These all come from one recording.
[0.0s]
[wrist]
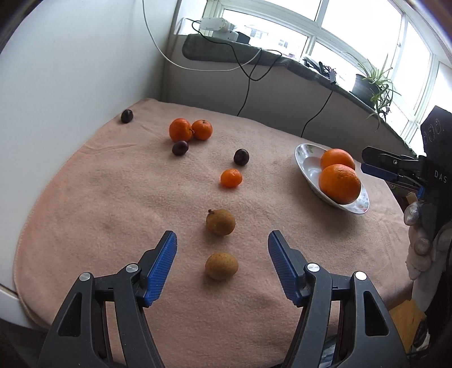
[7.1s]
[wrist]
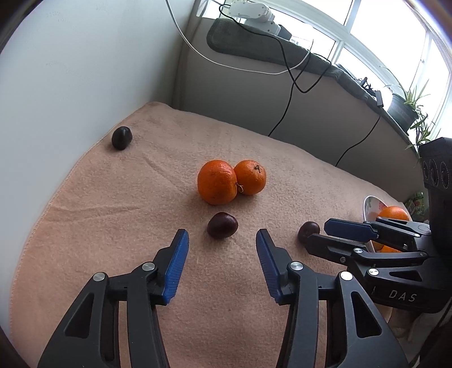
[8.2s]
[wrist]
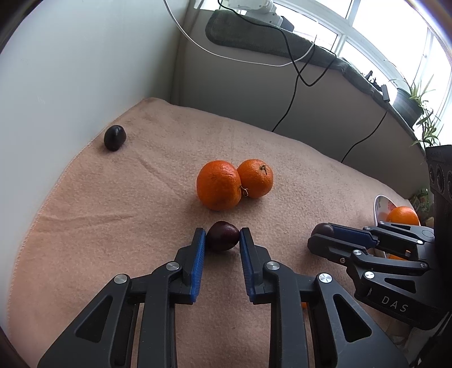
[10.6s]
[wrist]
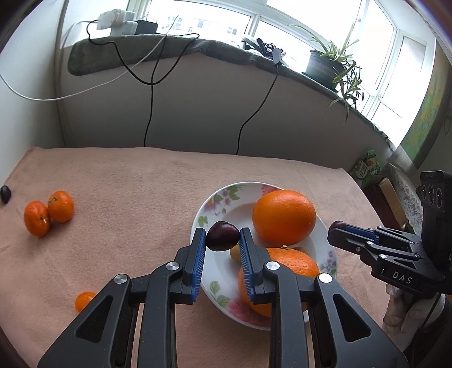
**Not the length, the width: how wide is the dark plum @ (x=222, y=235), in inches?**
Somewhere near 0.8 in.

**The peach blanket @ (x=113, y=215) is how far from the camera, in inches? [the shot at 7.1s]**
Around 4.9 in.

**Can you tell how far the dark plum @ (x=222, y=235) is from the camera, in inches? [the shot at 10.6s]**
It's about 4.4 in away.

